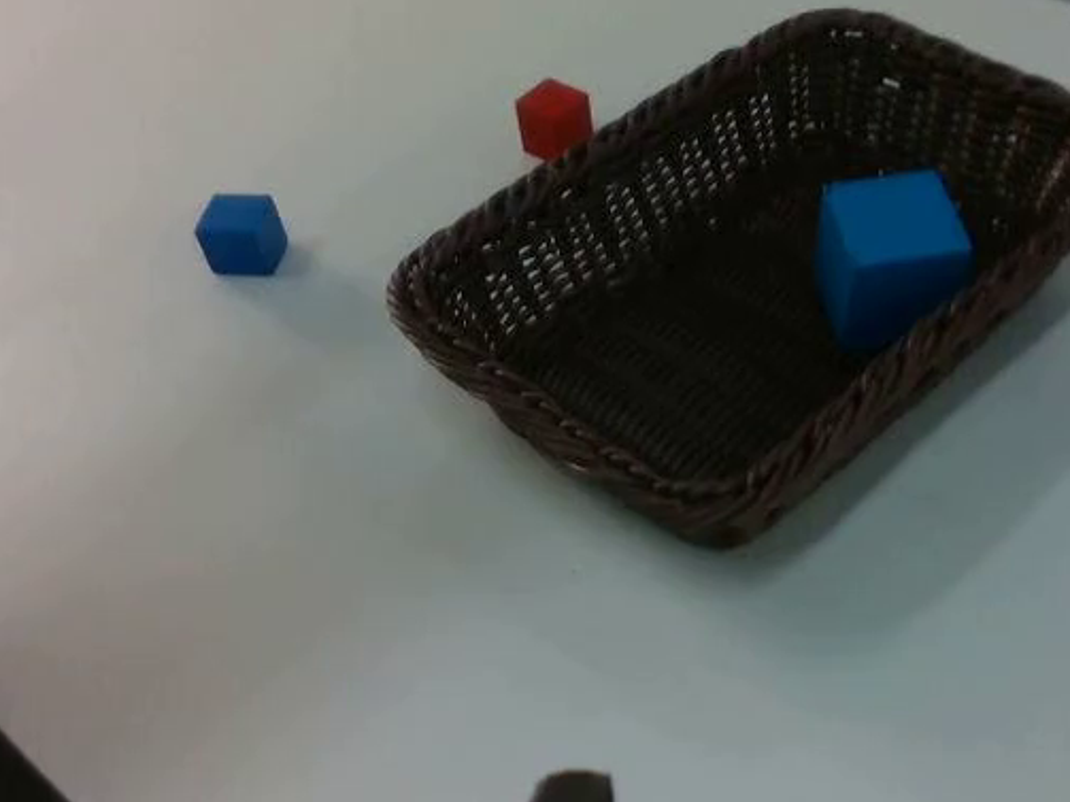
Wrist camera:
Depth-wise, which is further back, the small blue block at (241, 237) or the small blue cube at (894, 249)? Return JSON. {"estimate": "small blue block"}
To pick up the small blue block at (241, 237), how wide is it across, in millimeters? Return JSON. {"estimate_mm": 41}
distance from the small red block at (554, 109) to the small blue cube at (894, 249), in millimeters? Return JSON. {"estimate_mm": 229}
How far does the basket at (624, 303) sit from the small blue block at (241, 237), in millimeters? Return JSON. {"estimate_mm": 185}
